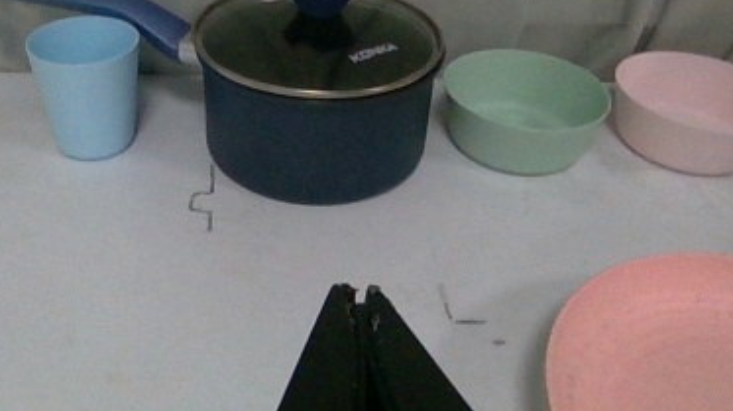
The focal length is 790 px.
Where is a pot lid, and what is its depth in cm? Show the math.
Pixel: (376, 46)
Endpoints: (193, 35), (442, 50)
Apparent size = √((442 − 193)² + (50 − 35)²) = 249 px
Physical size ≈ 16.6 cm
Distance from the camera = focal length × physical size ÷ apparent size = 790 × 16.6 ÷ 249 = 52.7 cm
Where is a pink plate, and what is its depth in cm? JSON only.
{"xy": [726, 384], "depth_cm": 39.0}
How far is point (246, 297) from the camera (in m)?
0.453
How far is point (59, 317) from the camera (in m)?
0.437
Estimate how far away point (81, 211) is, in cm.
51.8
